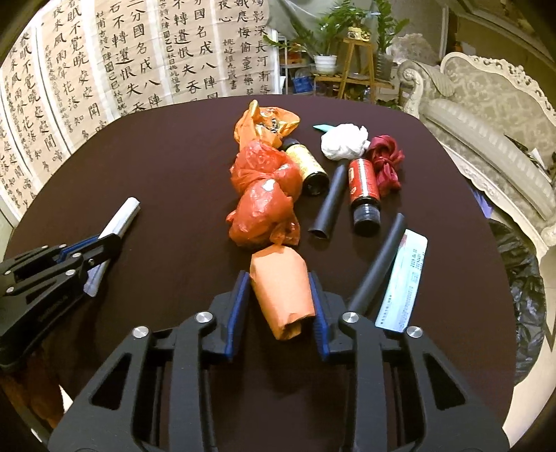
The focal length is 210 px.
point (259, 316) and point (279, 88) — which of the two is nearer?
point (259, 316)

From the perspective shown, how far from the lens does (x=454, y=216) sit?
0.156 m

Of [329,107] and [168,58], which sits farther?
[168,58]

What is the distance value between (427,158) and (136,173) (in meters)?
0.370

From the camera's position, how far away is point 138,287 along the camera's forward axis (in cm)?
12.4

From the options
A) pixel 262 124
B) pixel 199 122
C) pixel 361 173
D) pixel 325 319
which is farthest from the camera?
pixel 199 122

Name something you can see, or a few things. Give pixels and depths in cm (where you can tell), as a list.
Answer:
- red bottle [361, 188]: 15.2 cm
- orange paper wad [282, 292]: 10.0 cm
- orange bag [264, 122]: 20.6 cm
- gold bottle [309, 167]: 16.5 cm
- silver-blue sachet [405, 278]: 11.6 cm
- black trash bag [521, 278]

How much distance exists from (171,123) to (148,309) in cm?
32.5

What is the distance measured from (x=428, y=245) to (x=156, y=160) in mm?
303

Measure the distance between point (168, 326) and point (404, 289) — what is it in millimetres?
146

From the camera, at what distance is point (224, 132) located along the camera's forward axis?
0.261m

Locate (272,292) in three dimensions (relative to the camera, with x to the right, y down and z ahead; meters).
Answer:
(-0.003, 0.033, 0.101)

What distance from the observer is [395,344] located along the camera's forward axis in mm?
63

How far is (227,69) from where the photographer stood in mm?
878

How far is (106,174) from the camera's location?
0.745 feet

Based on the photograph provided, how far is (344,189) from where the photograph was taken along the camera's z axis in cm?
17.6

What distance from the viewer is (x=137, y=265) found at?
135mm

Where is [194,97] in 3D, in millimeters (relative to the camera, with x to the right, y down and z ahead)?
(-439, -665, 909)
